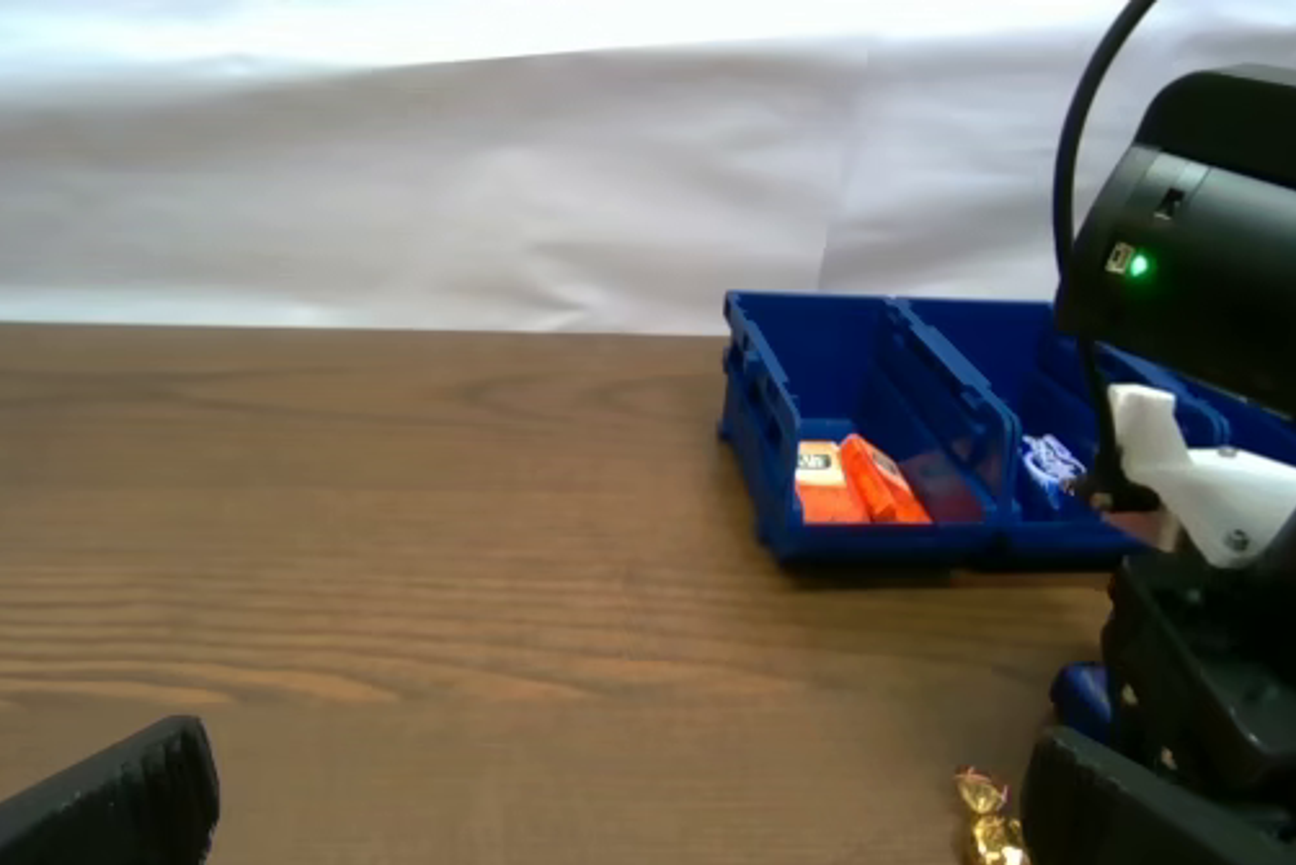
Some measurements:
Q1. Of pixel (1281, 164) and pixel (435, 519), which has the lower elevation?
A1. pixel (435, 519)

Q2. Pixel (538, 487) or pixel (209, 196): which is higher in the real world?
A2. pixel (209, 196)

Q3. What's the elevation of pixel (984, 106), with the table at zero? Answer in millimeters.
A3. 173

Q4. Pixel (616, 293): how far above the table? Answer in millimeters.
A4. 34

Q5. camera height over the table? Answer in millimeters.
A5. 251

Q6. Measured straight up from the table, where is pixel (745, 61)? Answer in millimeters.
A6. 192

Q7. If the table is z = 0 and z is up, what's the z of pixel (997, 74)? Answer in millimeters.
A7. 192

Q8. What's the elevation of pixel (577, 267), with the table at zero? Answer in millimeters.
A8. 52

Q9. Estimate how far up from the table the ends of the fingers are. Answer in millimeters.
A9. 170

